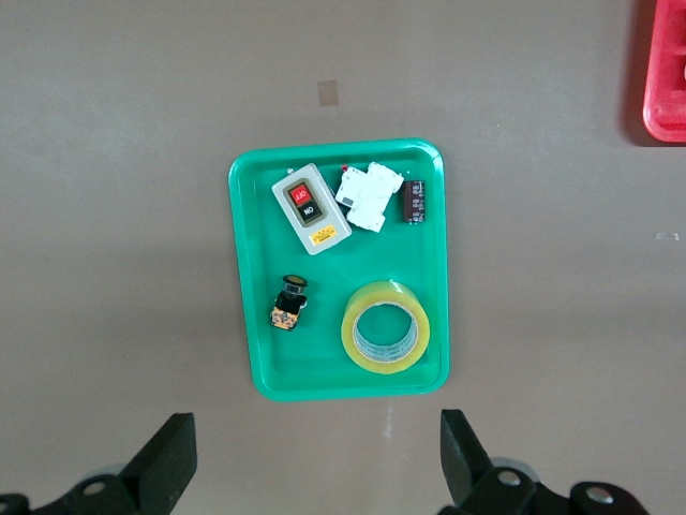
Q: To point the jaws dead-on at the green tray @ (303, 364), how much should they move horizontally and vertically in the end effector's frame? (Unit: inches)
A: 2.0 in to the left / 4.6 in down
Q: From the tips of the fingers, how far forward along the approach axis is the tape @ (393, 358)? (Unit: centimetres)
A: 36.1 cm
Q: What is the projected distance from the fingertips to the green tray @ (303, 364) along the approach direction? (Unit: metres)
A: 0.408 m
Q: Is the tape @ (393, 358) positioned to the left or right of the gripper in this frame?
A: Right
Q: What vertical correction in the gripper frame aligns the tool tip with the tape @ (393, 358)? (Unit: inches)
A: 3.7 in down
